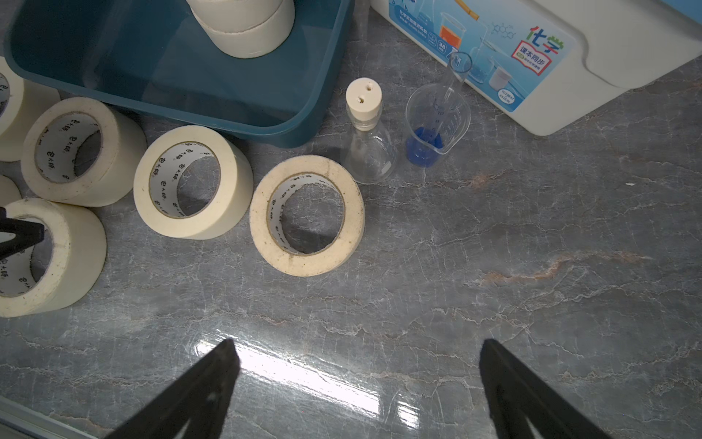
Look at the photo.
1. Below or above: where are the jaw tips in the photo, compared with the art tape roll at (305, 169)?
Below
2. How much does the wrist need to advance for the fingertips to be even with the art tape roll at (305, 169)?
18.8 centimetres
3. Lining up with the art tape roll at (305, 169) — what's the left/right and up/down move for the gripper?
Left 5.6 centimetres, then up 1.0 centimetres
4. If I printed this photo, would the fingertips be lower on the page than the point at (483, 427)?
No
